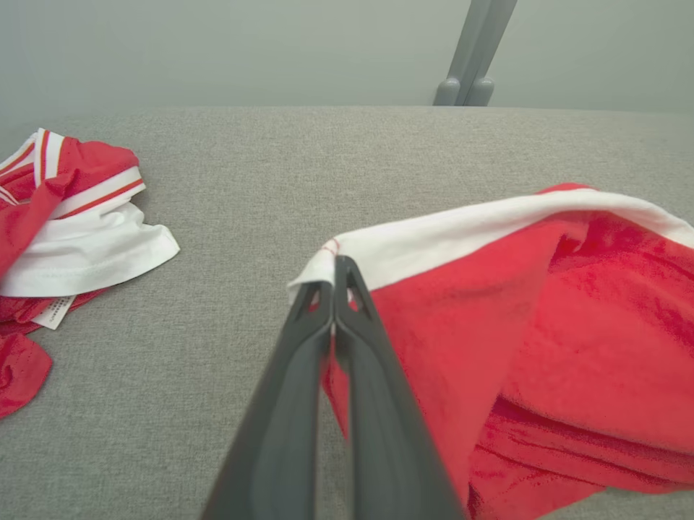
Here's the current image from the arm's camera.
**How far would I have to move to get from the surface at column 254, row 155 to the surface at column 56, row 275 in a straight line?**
17.2 cm

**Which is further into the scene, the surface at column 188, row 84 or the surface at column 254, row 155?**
The surface at column 188, row 84

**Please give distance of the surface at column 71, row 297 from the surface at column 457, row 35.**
64.8 cm

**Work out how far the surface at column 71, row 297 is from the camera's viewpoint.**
20.7 cm

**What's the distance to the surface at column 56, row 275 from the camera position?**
19.2 cm

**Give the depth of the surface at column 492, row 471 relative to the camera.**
18.4 cm

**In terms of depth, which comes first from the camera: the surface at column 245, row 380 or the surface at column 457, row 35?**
The surface at column 245, row 380

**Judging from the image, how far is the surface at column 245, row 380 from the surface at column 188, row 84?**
58.2 cm

